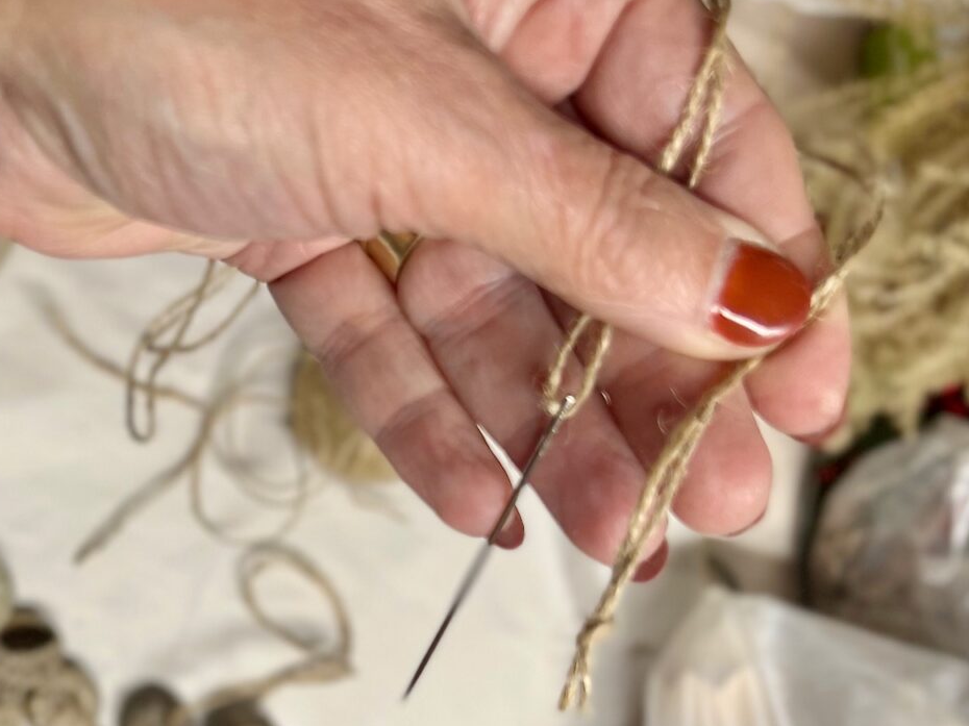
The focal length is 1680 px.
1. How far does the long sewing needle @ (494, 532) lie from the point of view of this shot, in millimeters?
Roughly 271 mm from the viewpoint.
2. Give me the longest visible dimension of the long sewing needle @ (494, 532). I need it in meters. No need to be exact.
About 0.05 m, I think.
